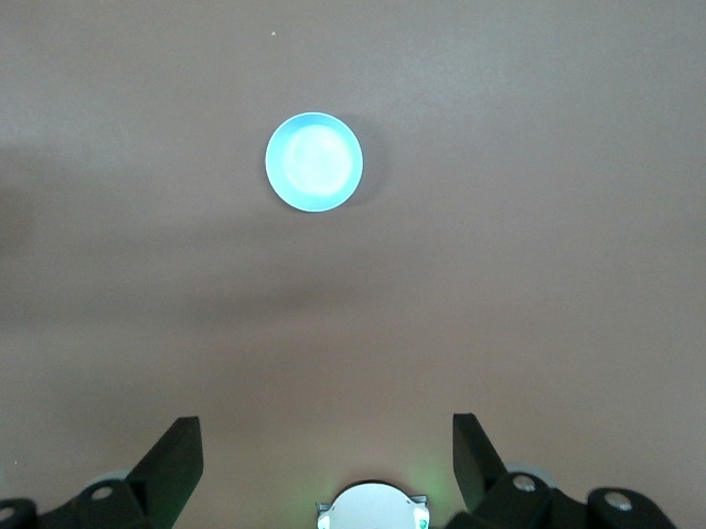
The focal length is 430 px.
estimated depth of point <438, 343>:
62.8 centimeters
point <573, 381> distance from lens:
63.7 centimeters
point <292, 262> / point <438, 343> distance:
24.2 centimeters
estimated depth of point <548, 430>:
66.1 centimeters
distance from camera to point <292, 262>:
60.3 centimeters
